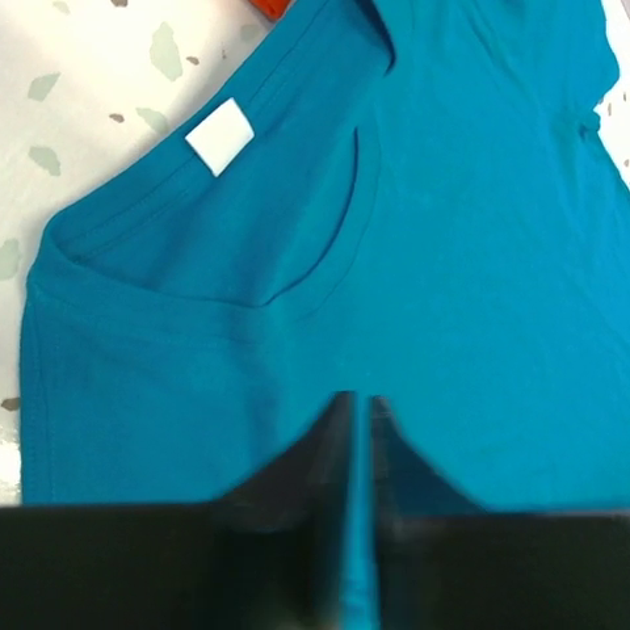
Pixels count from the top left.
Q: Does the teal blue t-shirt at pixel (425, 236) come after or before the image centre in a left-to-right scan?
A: after
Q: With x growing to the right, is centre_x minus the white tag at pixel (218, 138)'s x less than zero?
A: no
